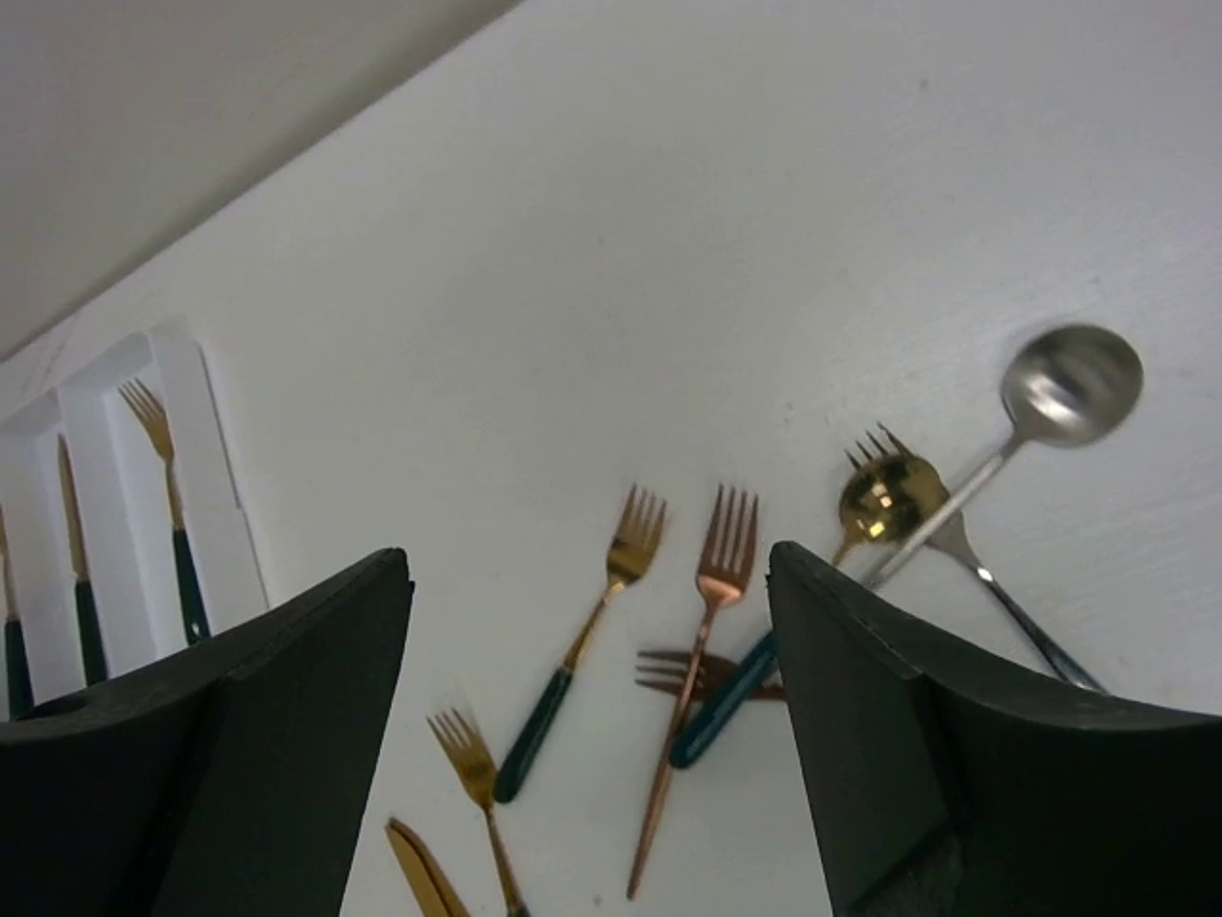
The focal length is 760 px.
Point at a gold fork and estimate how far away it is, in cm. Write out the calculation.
Location: (638, 535)
Endpoints: (511, 801), (655, 497)
Span in pixels = sqrt((655 - 511)^2 + (801 - 497)^2) = 336 px
Real span ≈ 18.1 cm
Distance = focal length * real span / span in pixels = 760 * 18.1 / 336 = 40.9 cm
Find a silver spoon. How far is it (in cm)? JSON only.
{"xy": [1072, 386], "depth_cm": 30.5}
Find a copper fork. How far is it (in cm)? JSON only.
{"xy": [728, 558], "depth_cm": 37.0}
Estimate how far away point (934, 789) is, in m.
0.072
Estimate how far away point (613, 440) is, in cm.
40.0
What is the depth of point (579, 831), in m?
0.392
